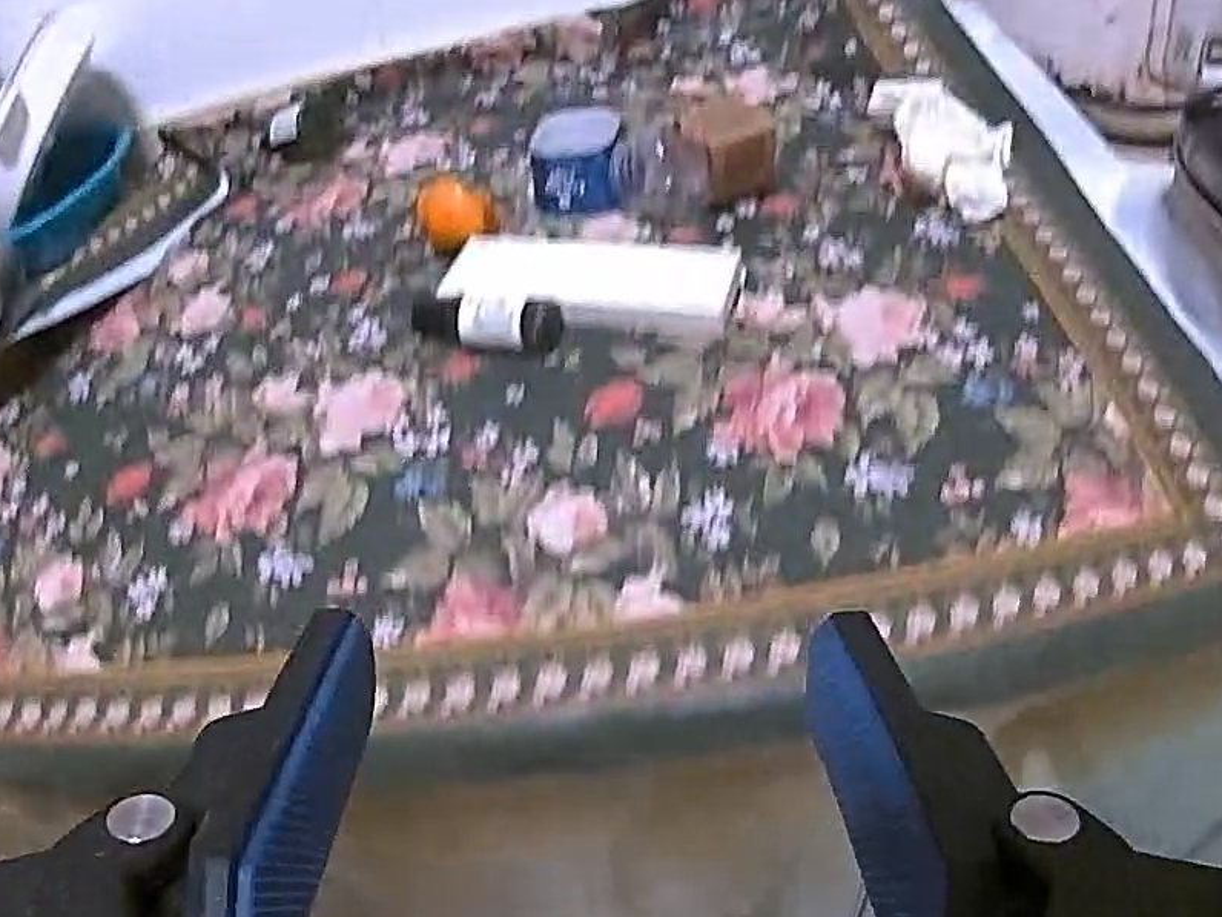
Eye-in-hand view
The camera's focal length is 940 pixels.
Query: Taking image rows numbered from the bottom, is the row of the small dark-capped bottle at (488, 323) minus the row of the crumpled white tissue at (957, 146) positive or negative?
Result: negative
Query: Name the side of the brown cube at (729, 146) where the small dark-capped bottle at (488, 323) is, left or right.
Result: left
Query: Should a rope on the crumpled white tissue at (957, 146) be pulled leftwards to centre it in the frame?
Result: yes
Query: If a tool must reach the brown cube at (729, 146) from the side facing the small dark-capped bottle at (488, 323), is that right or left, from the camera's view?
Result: left
